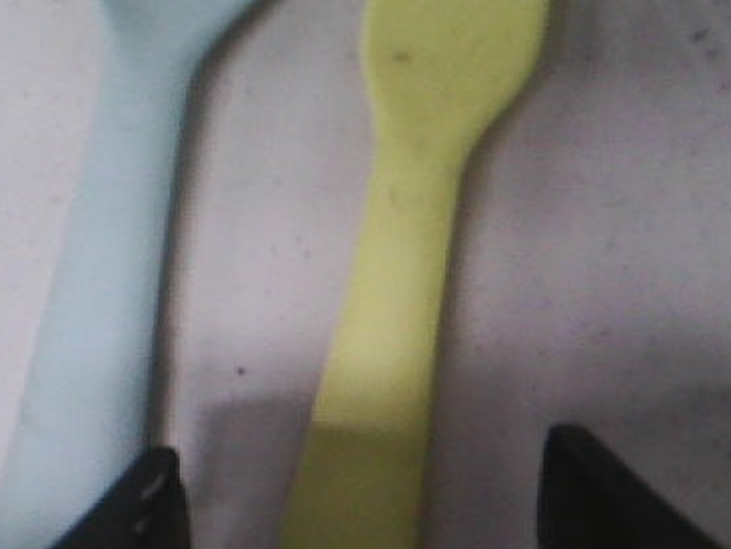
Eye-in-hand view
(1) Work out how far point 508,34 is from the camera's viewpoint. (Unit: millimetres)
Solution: 127 millimetres, roughly.
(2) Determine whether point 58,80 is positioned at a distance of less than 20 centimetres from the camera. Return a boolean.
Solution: True
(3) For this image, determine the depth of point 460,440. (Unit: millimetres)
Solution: Maybe 130 millimetres.
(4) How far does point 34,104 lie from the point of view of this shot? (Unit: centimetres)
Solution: Looks like 13.9 centimetres.
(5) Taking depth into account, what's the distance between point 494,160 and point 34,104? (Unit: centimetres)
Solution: I get 6.6 centimetres.
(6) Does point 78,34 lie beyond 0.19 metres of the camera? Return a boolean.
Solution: False
